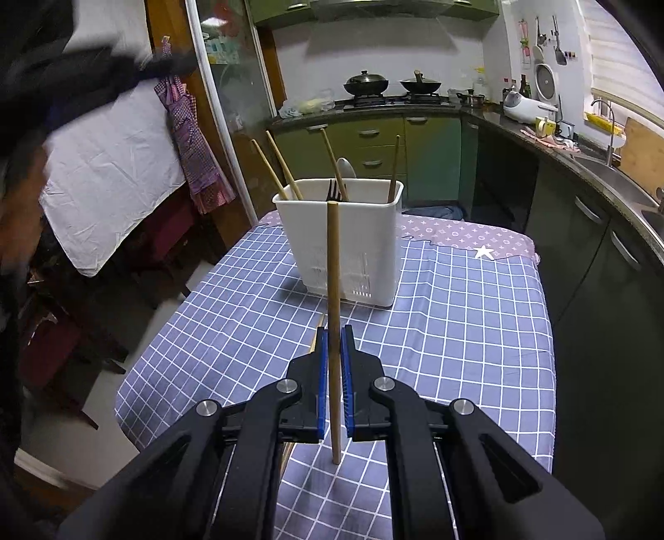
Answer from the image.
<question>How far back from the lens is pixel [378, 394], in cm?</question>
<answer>7.4 centimetres</answer>
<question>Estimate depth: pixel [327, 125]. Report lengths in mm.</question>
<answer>1464 millimetres</answer>
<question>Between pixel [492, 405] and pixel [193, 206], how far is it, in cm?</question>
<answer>165.3 centimetres</answer>
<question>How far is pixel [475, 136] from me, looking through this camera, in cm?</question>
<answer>113.7 centimetres</answer>
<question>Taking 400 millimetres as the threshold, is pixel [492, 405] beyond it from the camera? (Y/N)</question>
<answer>N</answer>
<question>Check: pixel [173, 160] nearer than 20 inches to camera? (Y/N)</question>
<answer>N</answer>
